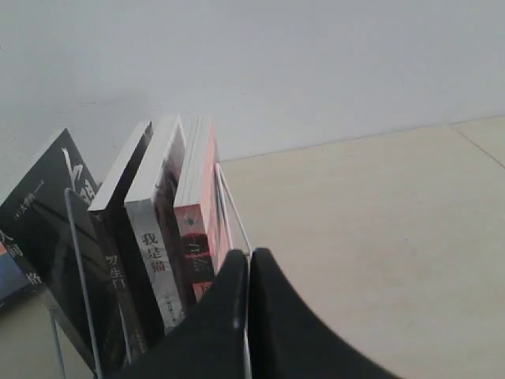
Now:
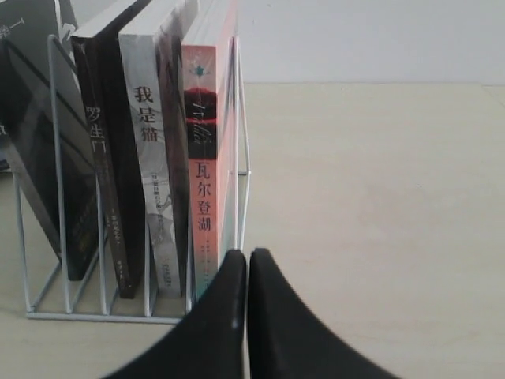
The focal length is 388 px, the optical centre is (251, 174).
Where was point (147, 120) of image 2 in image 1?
[155, 256]
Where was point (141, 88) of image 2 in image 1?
[147, 235]
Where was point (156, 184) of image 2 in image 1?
[169, 303]
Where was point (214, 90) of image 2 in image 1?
[204, 232]
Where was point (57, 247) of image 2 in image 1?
[92, 365]
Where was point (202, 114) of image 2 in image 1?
[197, 250]
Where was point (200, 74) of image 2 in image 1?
[191, 224]
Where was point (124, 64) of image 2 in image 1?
[131, 221]
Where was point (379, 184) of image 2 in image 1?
[370, 245]
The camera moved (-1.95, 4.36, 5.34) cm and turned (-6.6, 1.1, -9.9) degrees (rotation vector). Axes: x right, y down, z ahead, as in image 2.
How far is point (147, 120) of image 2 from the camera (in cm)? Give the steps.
In image 1: (155, 256)
Lens distortion: small
Corrected for the turn = (155, 256) rotated by (6.6, -1.1, 9.9) degrees = (140, 193)
Shift in y = 193 - 120 = 73 px
Pixels from centre = 193 - 174 = 19 px
Depth = (focal length · move down - pixels from centre · move ahead) / shift = (388 · 4.36 - 19 · 5.34) / 73 = (1691.68 - 101.46) / 73 = 1590.22 / 73 = 21.8 cm
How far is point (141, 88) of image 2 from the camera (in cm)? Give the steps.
In image 1: (147, 235)
Lens distortion: small
Corrected for the turn = (147, 235) rotated by (6.6, -1.1, 9.9) degrees = (135, 171)
Shift in y = 171 - 88 = 83 px
Pixels from centre = 171 - 174 = -3 px
Depth = (focal length · move down - pixels from centre · move ahead) / shift = (388 · 4.36 - (-3) · 5.34) / 83 = (1691.68 - (-16.02)) / 83 = 1707.7 / 83 = 20.6 cm
